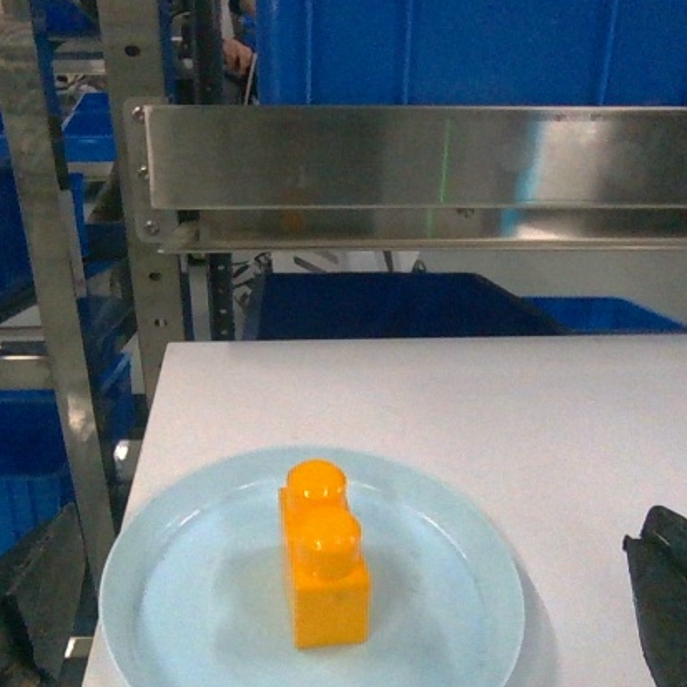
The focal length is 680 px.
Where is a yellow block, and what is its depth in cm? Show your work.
Pixel: (323, 559)
Endpoints: (316, 459), (336, 646)
Size in pixels = √((336 − 316)² + (646 − 459)²) = 188 px
Physical size ≈ 7.7 cm
Distance from the camera = focal length × physical size ÷ size in pixels = 680 × 7.7 ÷ 188 = 27.9 cm
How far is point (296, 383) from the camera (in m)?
0.478
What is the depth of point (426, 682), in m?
0.263
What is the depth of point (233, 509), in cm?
35.0
